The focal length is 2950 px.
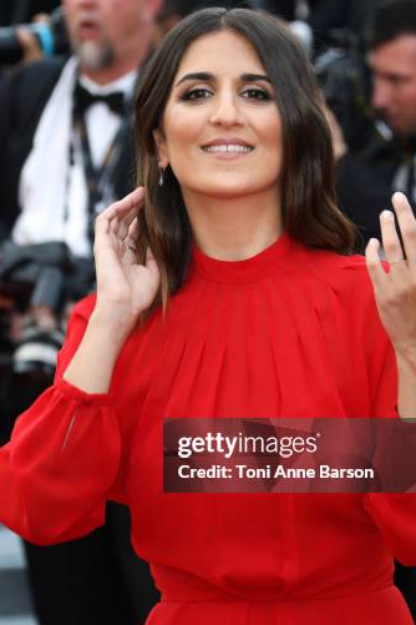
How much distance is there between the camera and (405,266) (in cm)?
430

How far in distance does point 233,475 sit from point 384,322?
381 mm

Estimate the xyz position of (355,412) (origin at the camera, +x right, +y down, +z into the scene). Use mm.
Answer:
(233, 158, 4666)

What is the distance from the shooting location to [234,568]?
15.1 ft

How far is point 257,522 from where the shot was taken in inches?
181

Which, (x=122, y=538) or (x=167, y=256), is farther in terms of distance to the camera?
(x=122, y=538)

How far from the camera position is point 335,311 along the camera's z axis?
4.81 meters

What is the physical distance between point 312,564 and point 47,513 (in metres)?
0.42

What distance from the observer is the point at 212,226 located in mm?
5016

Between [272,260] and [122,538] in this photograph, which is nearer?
[272,260]

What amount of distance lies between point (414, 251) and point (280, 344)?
57cm

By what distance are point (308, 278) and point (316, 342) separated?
0.19 metres

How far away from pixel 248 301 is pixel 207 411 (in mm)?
280

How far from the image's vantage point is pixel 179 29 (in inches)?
199

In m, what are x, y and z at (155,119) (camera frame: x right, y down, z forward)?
(-0.09, -0.34, 5.15)

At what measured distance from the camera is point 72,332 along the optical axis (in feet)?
16.2

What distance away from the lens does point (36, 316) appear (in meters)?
7.69

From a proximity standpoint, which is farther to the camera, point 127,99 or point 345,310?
point 127,99

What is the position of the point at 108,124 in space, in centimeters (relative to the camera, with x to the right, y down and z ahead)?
(-29, -55, 866)

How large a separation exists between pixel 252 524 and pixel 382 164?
4486 mm

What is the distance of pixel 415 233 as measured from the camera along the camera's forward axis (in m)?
4.25
